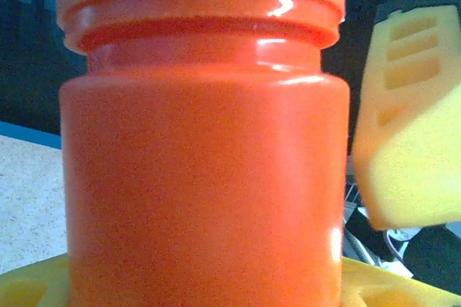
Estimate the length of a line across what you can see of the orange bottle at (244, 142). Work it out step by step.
Physical size ≈ 4.6 cm
Endpoints: (63, 142), (346, 142)
Size in pixels = 346 − 63 = 283 px
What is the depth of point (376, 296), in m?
0.067
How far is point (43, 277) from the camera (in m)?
0.071
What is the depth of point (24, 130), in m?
0.638
